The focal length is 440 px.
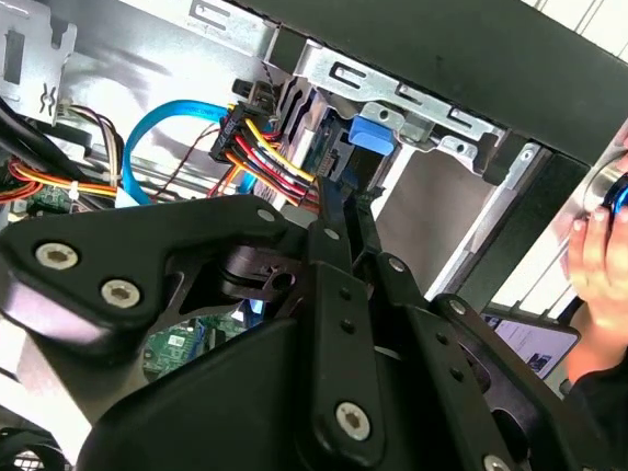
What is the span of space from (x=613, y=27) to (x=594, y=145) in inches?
8.82

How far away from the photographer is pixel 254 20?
131mm

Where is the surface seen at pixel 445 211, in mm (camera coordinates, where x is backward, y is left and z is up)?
(-239, -72, 13)

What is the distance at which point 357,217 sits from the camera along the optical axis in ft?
0.473

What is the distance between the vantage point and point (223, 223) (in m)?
0.100

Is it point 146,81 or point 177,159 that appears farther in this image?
point 177,159

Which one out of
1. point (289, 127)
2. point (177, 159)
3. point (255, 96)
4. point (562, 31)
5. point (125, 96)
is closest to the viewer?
point (562, 31)

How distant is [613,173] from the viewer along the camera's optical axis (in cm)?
38.2

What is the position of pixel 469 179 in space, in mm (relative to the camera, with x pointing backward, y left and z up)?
(-224, -80, 29)

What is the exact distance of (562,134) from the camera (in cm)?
16.1

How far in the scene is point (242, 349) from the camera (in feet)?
0.247

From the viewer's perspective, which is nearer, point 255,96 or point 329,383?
point 329,383

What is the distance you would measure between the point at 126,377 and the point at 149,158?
28.0 centimetres

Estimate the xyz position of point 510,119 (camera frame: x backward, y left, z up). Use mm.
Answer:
(-155, -70, 41)

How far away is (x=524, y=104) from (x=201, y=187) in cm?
24.5

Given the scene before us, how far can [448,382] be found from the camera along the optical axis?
0.266 feet

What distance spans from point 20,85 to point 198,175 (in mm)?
130

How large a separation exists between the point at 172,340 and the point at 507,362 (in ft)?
1.107

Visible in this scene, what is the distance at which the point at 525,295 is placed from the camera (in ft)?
1.460

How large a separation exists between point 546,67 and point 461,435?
5.14 inches

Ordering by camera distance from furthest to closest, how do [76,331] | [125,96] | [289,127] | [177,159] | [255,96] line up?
1. [177,159]
2. [125,96]
3. [255,96]
4. [289,127]
5. [76,331]

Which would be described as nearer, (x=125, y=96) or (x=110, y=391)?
(x=110, y=391)

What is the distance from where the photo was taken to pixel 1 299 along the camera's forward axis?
0.066 meters
